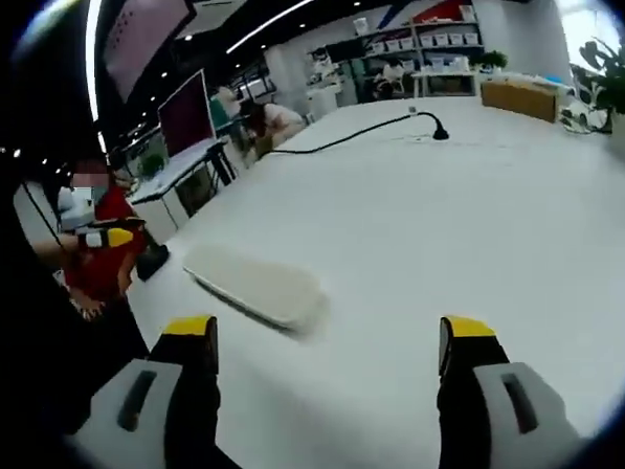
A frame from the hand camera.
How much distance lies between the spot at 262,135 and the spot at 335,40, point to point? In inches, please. 134.1 inches
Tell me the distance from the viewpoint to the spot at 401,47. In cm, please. 297.8 centimetres
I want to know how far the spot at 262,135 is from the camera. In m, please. 2.189 metres
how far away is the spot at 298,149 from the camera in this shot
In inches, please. 25.0 inches
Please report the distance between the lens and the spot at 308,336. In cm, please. 18.4 centimetres
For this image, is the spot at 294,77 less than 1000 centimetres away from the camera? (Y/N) Y
